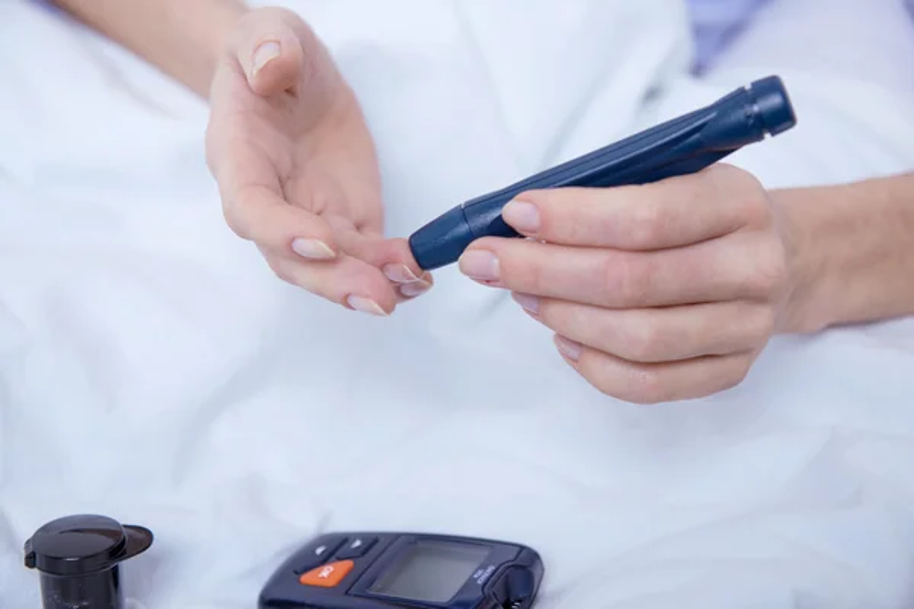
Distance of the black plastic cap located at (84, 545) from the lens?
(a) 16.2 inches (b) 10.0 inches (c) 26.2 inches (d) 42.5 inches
(a) 16.2 inches
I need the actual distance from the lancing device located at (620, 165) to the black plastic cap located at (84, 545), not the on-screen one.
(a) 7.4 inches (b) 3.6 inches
(a) 7.4 inches
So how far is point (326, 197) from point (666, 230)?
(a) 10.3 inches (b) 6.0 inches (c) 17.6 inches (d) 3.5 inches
(b) 6.0 inches
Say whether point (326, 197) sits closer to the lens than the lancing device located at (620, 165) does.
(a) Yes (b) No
(b) No
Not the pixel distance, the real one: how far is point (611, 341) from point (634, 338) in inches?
0.3 inches
